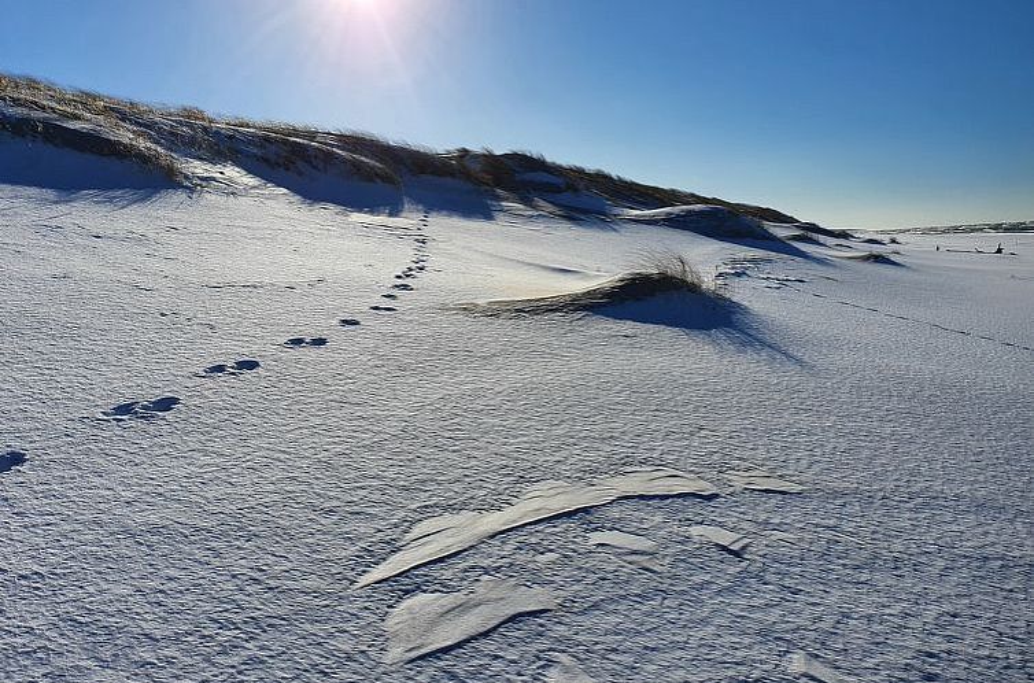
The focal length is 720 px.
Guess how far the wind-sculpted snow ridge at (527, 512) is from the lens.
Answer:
13.0 feet
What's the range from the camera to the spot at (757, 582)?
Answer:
11.5 feet
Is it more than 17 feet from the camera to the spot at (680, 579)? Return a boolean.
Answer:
false
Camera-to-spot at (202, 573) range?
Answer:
11.1 feet
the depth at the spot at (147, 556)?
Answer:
11.4 feet
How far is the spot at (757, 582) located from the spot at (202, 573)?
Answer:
8.7 feet
